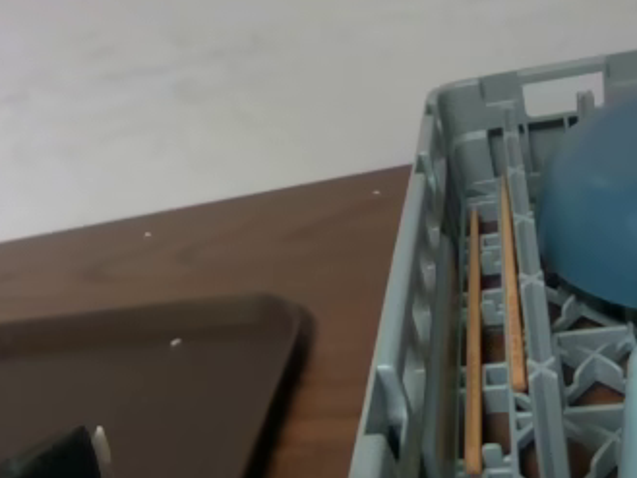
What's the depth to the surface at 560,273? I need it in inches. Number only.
12.3
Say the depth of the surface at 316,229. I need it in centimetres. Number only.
55.2
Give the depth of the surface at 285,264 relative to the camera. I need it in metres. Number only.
0.514
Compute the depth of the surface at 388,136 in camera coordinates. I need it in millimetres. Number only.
600
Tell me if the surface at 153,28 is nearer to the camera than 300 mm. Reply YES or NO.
NO
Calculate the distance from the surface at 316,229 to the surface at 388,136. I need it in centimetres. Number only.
12.2
